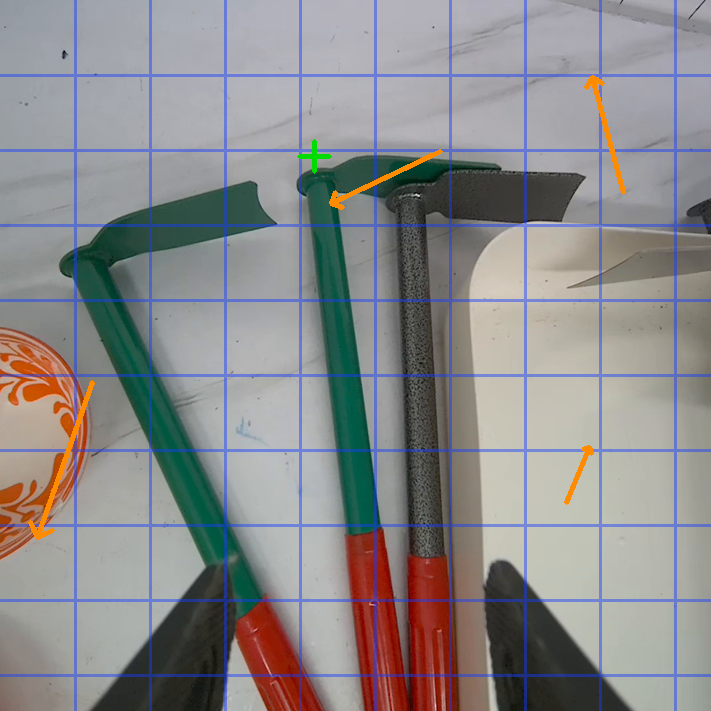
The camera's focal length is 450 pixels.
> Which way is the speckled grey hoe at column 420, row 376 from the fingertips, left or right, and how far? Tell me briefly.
Looks like 2.1 inches right.
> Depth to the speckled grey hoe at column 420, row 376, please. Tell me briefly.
11.8 inches, roughly.
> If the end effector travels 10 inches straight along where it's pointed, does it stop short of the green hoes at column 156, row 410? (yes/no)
No.
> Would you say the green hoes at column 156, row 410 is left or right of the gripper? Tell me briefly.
Left.
